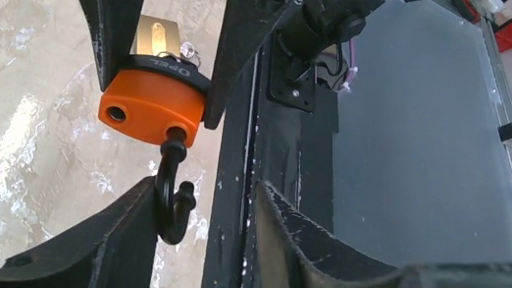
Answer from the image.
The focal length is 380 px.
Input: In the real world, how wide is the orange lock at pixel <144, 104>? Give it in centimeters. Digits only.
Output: 4.0
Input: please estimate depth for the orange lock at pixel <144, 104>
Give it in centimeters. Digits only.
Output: 15.5
